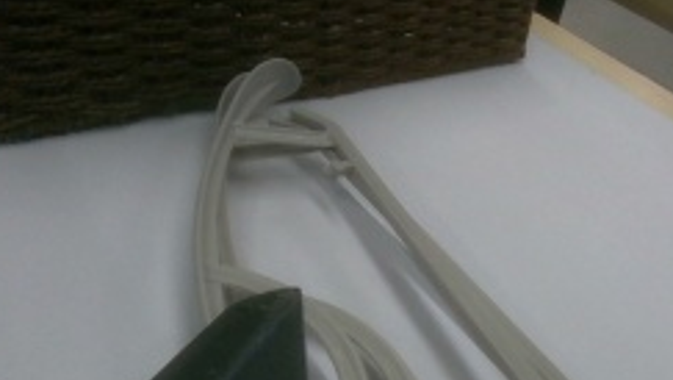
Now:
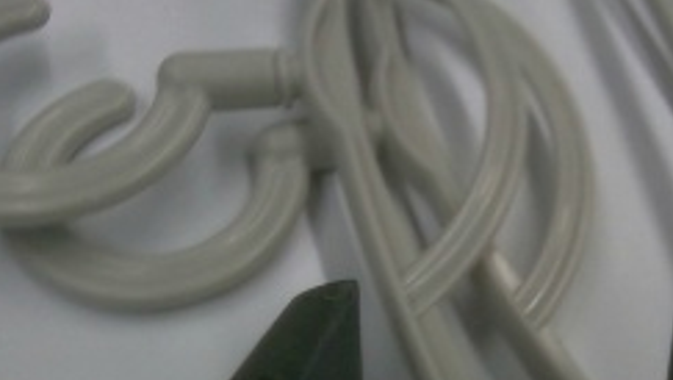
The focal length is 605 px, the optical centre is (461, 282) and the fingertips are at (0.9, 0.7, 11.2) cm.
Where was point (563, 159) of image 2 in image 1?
out of view
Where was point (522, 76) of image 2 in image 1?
[350, 340]
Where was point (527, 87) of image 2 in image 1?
[356, 346]
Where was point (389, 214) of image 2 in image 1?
out of view
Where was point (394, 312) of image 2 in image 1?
out of view
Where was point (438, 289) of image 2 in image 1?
out of view
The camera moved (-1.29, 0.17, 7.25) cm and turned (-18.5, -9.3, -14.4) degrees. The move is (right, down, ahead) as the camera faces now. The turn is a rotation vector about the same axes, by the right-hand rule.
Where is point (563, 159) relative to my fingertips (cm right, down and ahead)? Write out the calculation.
Same point in image 1: out of view, so can't triangulate
Estimated depth ~ 16.2 cm
Right of the camera = (x - centre x) * depth / focal length = (563 - 461) * 16.2 / 605 = 2.7 cm
Down from the camera = (y - centre y) * depth / focal length = (159 - 282) * 16.2 / 605 = -3.3 cm
Offset = (right, down, depth) - fingertips = (2.7, -3.3, 16.2) - (0.9, 0.7, 11.2) = (1.8, -4.0, 5.0) cm
Would the fingertips close on that exact spot? no
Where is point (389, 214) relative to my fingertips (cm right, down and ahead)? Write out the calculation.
Same point in image 1: out of view, so can't triangulate
Estimated depth ~ 14.1 cm
Right of the camera = (x - centre x) * depth / focal length = (389 - 461) * 14.1 / 605 = -1.7 cm
Down from the camera = (y - centre y) * depth / focal length = (214 - 282) * 14.1 / 605 = -1.6 cm
Offset = (right, down, depth) - fingertips = (-1.7, -1.6, 14.1) - (0.9, 0.7, 11.2) = (-2.6, -2.3, 2.9) cm
Would the fingertips close on that exact spot? no
